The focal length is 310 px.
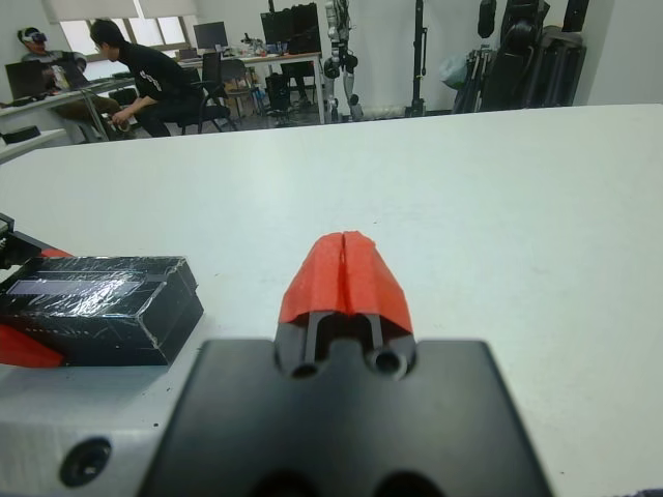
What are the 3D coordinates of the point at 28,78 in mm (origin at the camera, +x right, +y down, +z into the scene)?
(-2273, -1380, 2134)

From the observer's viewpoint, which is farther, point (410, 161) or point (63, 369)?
point (410, 161)

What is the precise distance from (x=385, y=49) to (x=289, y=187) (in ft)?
10.15

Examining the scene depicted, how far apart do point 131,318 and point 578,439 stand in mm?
206

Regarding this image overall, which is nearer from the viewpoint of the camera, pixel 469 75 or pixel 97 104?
pixel 469 75

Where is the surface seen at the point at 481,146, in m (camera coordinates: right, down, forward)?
(0.188, -0.164, 0.416)

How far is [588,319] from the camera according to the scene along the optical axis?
173 millimetres

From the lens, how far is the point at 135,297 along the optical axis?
158mm

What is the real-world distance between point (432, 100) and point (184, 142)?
292.8 cm

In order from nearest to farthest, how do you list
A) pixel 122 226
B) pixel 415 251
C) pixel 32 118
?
pixel 415 251 < pixel 122 226 < pixel 32 118

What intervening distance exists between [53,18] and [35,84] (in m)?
1.23

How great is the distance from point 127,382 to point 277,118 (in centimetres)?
355.6

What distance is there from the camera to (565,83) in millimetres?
2117

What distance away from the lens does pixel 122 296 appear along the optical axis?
0.16m

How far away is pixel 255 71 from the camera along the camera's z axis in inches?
131.14

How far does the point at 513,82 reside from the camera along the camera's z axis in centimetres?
159.6

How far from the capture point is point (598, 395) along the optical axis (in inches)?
5.47

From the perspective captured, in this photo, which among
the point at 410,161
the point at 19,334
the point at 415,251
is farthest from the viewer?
the point at 410,161

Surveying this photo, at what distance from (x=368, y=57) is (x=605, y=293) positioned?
330.2cm

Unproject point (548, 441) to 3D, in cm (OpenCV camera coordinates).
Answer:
(8.5, 7.2, 12.6)

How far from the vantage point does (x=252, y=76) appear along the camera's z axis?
327.1 centimetres

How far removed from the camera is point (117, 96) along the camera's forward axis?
2.92m

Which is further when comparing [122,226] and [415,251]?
[122,226]
